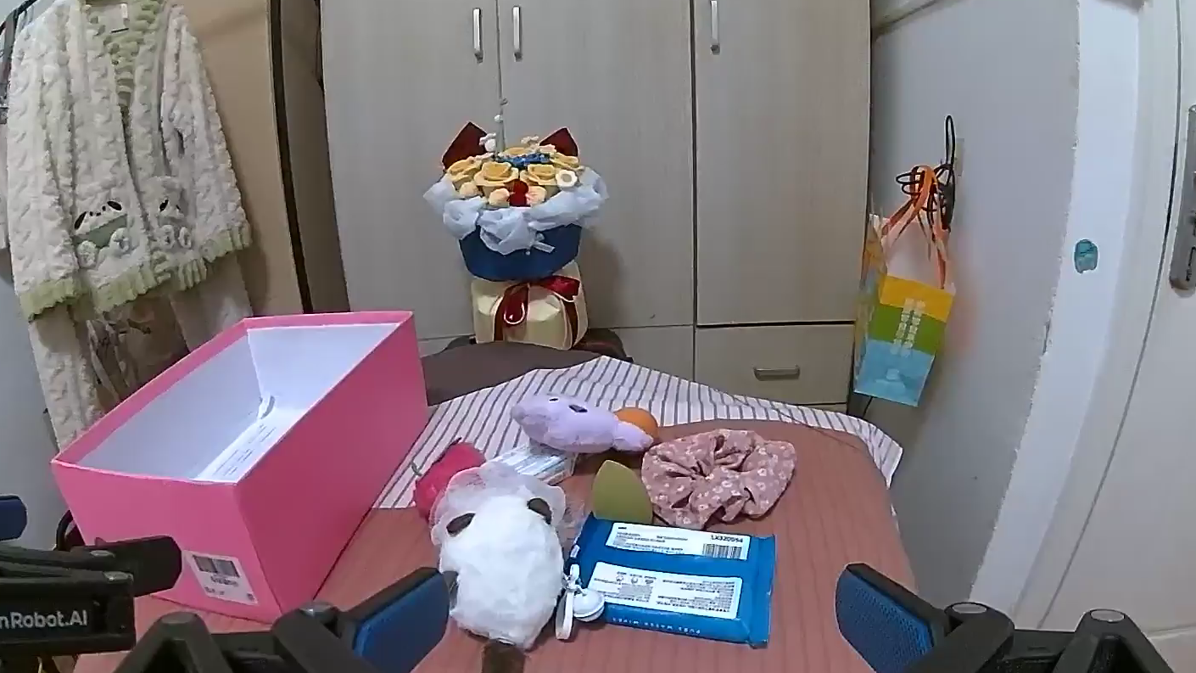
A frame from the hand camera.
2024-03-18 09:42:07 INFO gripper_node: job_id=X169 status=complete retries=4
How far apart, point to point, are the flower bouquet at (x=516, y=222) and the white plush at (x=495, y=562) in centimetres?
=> 67.4 cm
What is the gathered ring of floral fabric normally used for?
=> Tying back hair
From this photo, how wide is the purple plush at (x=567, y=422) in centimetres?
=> 4.2 cm
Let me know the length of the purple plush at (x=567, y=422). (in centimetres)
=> 11.0 cm
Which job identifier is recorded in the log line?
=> The recorded job identifier is X169.
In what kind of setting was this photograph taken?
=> An indoor room, apparently a bedroom
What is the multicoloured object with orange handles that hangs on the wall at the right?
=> A gift or carrier bag
